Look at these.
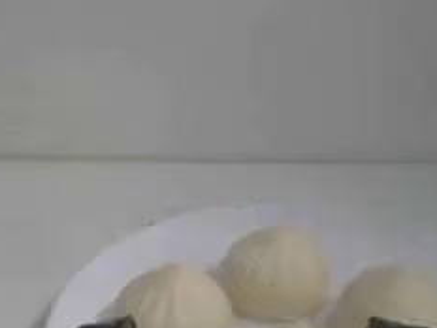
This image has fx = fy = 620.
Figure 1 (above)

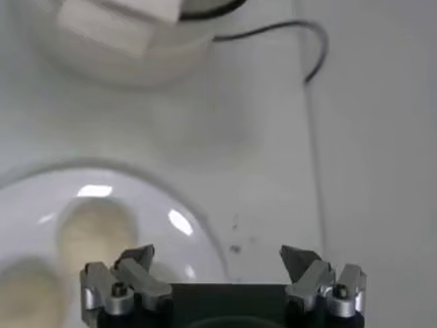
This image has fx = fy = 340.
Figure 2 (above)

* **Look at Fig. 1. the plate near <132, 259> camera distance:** 18 inches
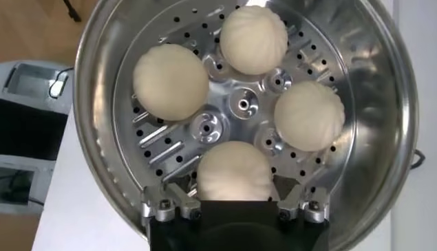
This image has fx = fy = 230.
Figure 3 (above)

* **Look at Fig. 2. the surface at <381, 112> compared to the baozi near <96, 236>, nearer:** the baozi near <96, 236>
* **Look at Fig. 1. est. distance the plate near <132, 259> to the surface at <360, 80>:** 14 inches
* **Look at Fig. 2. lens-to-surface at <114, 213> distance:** 15 inches
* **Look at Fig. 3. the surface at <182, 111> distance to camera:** 9 inches
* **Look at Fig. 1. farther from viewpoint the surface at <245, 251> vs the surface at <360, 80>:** the surface at <360, 80>
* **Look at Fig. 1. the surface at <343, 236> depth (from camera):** 20 inches
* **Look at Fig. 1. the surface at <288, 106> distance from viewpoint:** 27 inches
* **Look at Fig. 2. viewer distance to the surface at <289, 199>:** 19 inches
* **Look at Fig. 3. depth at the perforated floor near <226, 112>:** 10 inches
